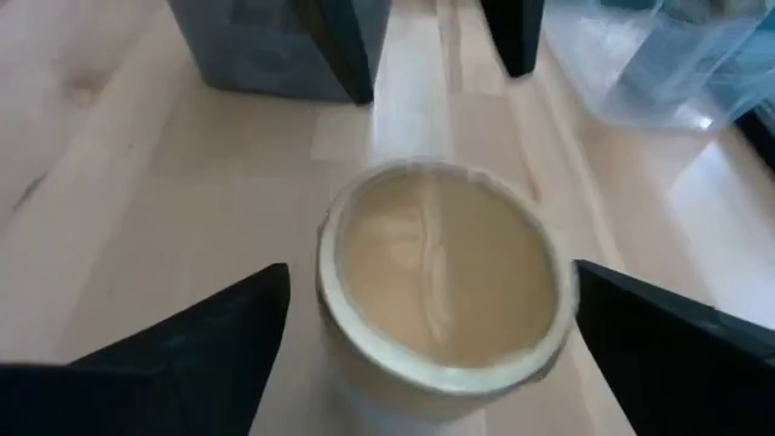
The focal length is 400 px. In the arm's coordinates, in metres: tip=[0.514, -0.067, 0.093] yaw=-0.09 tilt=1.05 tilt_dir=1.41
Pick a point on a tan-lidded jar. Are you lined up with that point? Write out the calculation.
Tan-lidded jar: pixel (431, 371)
Going straight down, the gripper lands at: (425, 287)
Error right in the picture ≈ -0.005 m
Error up in the picture ≈ -0.031 m
Picture right, in the arm's axes = (cos(yaw), sin(yaw)) = (cos(-0.09), sin(-0.09)) = (0.996, -0.090)
Picture up, in the arm's axes = (-sin(yaw), cos(yaw)) = (0.090, 0.996)
Move = error right * picture right + error up * picture up = -0.005 * (0.996, -0.090) + (-0.031) * (0.090, 0.996) = (-0.008, -0.030) m
New position = tip + move = (0.514, -0.067) + (-0.008, -0.030) = (0.506, -0.097) m
Distance to move = sqrt((-0.008)^2 + (-0.030)^2) = 0.031 m
Lined up (within 0.02 m)? 0.031 >= 0.02, so no
